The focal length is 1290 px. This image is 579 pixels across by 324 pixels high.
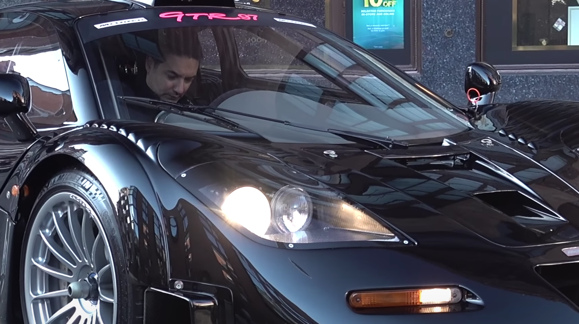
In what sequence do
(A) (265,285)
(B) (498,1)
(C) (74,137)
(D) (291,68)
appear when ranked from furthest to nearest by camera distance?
(B) (498,1) > (D) (291,68) > (C) (74,137) > (A) (265,285)

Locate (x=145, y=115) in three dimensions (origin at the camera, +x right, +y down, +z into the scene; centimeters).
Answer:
(-46, -15, 410)

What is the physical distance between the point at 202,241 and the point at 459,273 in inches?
26.4

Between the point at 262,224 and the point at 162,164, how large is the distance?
39 cm

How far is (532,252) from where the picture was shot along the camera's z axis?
343cm

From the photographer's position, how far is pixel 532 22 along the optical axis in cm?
1451

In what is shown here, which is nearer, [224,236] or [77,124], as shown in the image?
[224,236]

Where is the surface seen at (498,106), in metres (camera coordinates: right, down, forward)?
(0.81, -0.22, 5.06)

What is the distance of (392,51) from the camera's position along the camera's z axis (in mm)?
14556

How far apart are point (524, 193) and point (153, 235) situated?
3.57ft

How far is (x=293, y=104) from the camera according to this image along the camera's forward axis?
14.5ft

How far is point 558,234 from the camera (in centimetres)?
354

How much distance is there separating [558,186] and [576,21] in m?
11.0

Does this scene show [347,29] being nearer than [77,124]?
No

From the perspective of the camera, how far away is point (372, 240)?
333 centimetres

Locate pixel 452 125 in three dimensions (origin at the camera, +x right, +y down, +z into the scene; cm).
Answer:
(56, -13, 451)

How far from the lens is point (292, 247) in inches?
130

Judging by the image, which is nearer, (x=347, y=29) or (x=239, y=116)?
(x=239, y=116)

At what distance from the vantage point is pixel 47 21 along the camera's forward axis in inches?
182

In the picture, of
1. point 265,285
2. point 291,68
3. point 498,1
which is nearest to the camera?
point 265,285

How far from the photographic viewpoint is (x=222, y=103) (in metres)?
4.31

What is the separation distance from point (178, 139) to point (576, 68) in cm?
1129

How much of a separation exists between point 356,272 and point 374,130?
1.11 m
